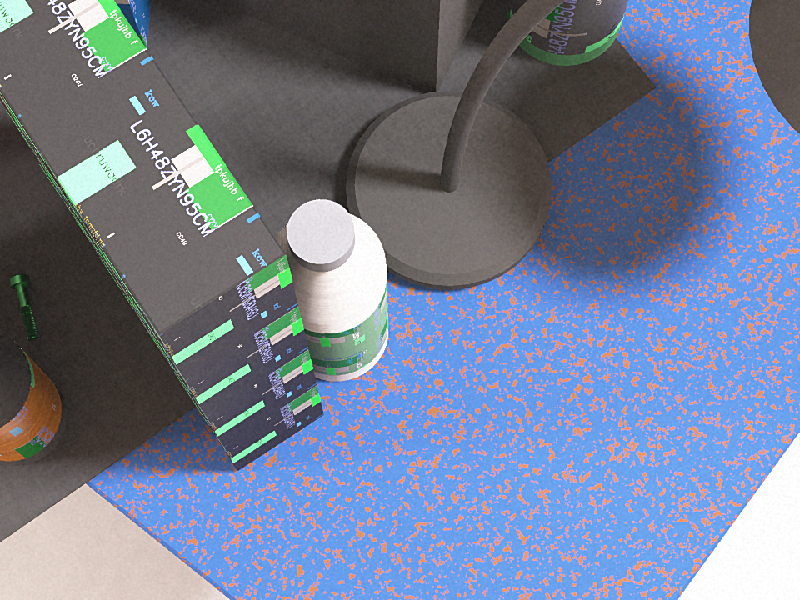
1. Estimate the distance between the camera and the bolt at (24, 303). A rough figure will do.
roughly 91 cm
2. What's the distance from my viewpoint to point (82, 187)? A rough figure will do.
roughly 62 cm
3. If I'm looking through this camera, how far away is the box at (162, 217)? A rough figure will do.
roughly 62 cm
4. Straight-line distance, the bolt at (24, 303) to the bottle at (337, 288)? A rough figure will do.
roughly 23 cm
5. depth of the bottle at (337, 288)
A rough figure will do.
roughly 77 cm
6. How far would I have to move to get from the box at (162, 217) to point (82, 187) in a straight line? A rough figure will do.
roughly 3 cm
